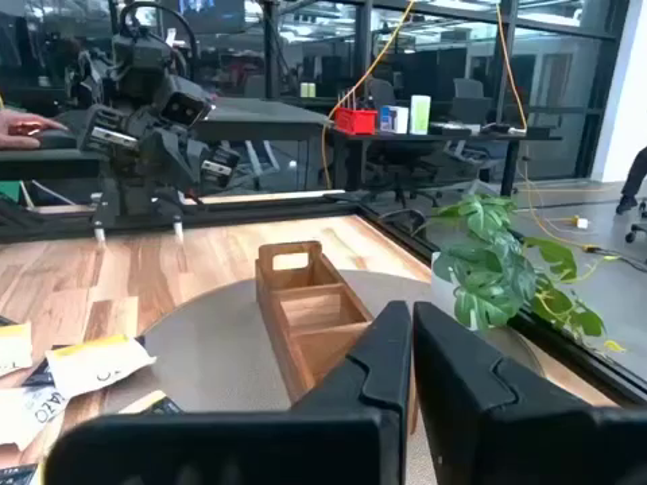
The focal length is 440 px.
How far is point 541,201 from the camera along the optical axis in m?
3.871

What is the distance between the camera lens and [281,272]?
49.6cm

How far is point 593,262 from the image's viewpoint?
2674 millimetres

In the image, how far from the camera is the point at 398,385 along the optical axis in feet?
0.211

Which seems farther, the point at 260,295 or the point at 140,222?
the point at 140,222

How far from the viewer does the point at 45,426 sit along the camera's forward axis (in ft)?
1.033

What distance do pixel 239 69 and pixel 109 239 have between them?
2483mm

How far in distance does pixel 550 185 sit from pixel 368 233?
4.384 m

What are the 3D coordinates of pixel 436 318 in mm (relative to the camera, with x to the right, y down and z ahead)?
(24, 16, 91)

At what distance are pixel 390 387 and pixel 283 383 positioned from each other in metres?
0.309

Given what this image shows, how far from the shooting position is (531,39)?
12.202 ft

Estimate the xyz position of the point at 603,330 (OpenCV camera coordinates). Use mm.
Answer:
(256, 81, 374)

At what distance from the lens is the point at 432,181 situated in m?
3.495

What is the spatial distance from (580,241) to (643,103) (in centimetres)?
207.6

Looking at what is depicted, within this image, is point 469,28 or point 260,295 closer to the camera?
point 260,295

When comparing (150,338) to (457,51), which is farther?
(457,51)

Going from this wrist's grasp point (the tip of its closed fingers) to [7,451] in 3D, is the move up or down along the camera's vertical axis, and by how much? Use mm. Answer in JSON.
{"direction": "down", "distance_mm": 111}

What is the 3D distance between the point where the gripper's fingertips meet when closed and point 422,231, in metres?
0.607

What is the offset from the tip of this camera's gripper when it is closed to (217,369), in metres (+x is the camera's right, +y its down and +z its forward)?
(-0.109, 0.086, 0.266)

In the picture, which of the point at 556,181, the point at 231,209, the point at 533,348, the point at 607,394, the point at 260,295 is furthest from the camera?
the point at 556,181

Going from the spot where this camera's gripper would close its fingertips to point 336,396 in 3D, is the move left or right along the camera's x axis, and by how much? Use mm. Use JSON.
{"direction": "left", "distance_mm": 21}

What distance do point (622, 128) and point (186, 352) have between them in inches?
194.10

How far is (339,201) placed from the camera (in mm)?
842

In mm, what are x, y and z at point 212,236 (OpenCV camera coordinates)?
(-165, -9, 682)

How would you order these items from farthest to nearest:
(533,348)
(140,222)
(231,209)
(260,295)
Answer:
(231,209), (140,222), (260,295), (533,348)

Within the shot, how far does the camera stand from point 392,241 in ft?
2.214

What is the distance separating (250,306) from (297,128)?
916 millimetres
